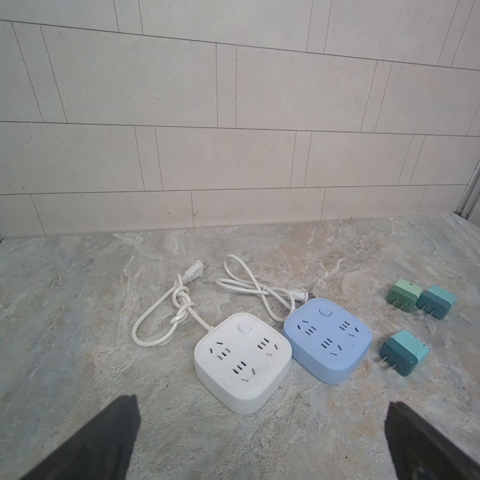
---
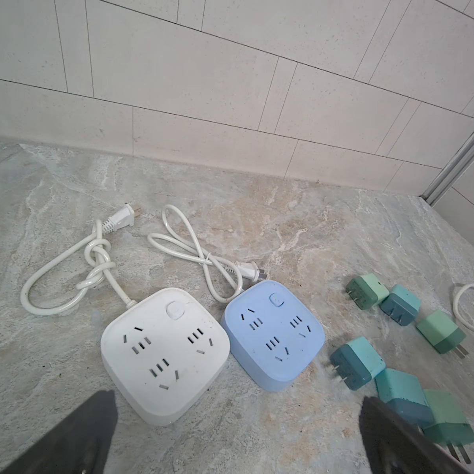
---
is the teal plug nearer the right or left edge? right
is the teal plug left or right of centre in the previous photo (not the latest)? right
